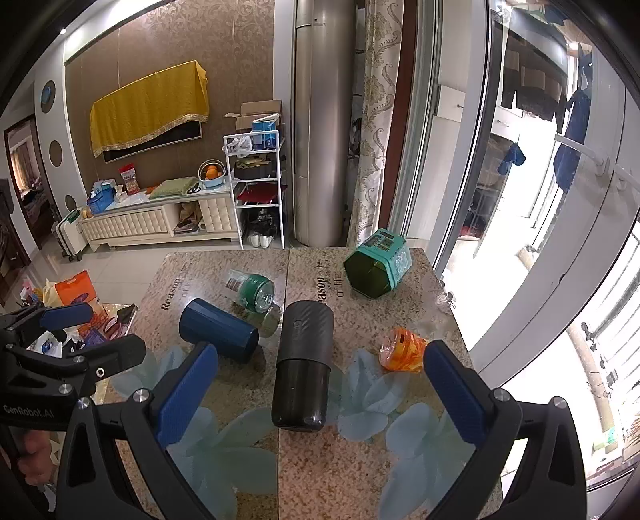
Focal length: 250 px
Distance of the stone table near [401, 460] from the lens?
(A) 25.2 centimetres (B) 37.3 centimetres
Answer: (A) 25.2 centimetres
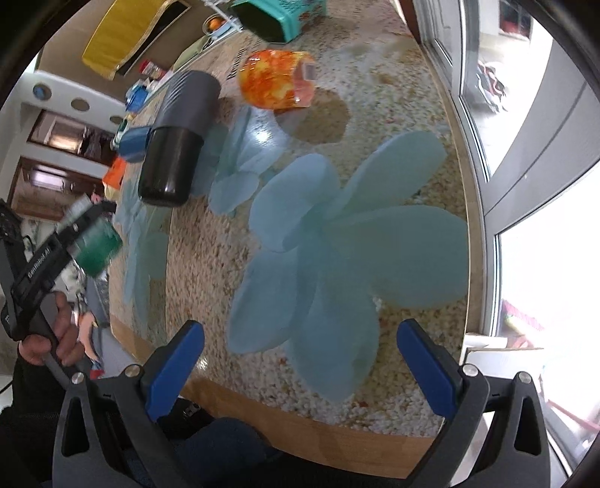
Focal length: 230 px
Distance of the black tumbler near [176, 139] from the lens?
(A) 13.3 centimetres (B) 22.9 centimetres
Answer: (B) 22.9 centimetres
